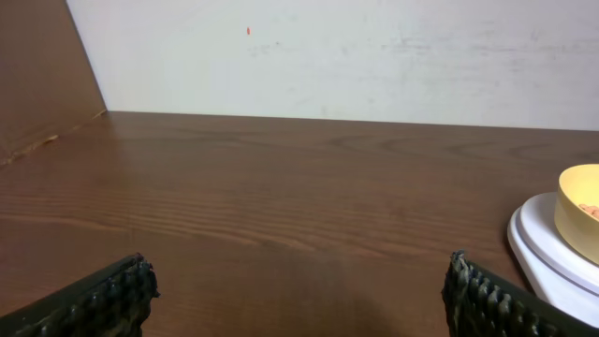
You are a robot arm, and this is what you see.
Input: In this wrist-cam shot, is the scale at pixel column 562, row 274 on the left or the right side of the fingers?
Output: right
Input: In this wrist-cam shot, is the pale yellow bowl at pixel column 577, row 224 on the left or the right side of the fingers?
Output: right
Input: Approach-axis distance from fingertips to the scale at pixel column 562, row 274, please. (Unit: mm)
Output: approx. 121 mm
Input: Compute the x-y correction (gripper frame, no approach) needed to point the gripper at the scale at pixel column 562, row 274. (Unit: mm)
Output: right by 223 mm, down by 122 mm
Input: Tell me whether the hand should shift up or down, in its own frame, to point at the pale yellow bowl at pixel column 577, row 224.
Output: down
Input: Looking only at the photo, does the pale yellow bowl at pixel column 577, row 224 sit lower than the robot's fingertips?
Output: no
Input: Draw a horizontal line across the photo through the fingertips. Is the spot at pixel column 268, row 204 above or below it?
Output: above
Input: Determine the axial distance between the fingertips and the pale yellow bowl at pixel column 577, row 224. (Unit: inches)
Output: approx. 5.5 in
